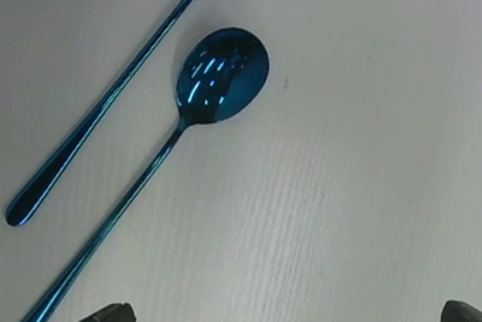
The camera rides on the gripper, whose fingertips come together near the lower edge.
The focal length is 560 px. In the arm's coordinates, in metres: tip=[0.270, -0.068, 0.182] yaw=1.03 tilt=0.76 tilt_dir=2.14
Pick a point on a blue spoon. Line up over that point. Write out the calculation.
Blue spoon: pixel (176, 138)
Where the gripper would land: (169, 223)
Offset right in the image ≈ 0.005 m
Offset up in the image ≈ 0.045 m
Image right, in the arm's axes = (cos(yaw), sin(yaw)) = (cos(1.03), sin(1.03)) = (0.515, 0.857)
Image up, in the arm's axes = (-sin(yaw), cos(yaw)) = (-0.857, 0.515)
Move = offset right × image right + offset up × image up = 0.005 × (0.515, 0.857) + 0.045 × (-0.857, 0.515) = (-0.036, 0.027) m
New position = tip + move = (0.270, -0.068) + (-0.036, 0.027) = (0.234, -0.041) m
Distance to move = √((-0.036)² + 0.027²) = 0.045 m
Lined up before moving (within 0.02 m)? 0.045 ≥ 0.02, so no
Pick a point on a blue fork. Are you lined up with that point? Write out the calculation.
Blue fork: pixel (148, 53)
Where the gripper would land: (169, 223)
Offset right in the image ≈ -0.007 m
Offset up in the image ≈ 0.087 m
Image right, in the arm's axes = (cos(yaw), sin(yaw)) = (cos(1.03), sin(1.03)) = (0.515, 0.857)
Image up, in the arm's axes = (-sin(yaw), cos(yaw)) = (-0.857, 0.515)
Move = offset right × image right + offset up × image up = -0.007 × (0.515, 0.857) + 0.087 × (-0.857, 0.515) = (-0.078, 0.039) m
New position = tip + move = (0.270, -0.068) + (-0.078, 0.039) = (0.192, -0.029) m
Distance to move = √((-0.078)² + 0.039²) = 0.087 m
Lined up (within 0.02 m)? 0.087 ≥ 0.02, so no
